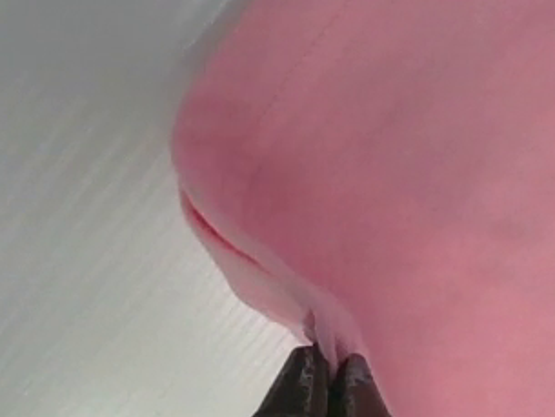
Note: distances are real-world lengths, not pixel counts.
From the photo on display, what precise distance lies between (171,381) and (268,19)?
0.095 m

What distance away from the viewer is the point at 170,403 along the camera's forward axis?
20.7 cm

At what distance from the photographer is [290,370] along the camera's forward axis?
0.431 feet

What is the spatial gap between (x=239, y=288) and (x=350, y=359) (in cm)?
6.3

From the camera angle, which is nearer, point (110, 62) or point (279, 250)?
point (110, 62)

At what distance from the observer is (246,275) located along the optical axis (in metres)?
0.191

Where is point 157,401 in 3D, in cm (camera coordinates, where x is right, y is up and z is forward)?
(-3.1, -5.1, 20.6)

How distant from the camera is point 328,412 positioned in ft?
0.367

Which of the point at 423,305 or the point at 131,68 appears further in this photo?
the point at 423,305

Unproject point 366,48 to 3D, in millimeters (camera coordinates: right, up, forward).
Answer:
(19, 34, 171)

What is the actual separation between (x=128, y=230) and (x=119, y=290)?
0.016m

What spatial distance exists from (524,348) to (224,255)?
0.090 m

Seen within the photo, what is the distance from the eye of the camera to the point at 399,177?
18.4 cm

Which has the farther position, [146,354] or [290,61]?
[146,354]

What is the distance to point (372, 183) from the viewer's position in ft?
0.604

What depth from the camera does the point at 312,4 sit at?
0.543 feet

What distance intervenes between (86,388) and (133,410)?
1.4 centimetres

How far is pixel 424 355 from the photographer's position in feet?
0.686

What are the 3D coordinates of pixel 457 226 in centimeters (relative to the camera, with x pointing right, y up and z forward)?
(4.5, -0.5, 19.3)

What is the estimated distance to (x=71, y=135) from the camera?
0.172m

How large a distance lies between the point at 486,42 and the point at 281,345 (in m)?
0.090
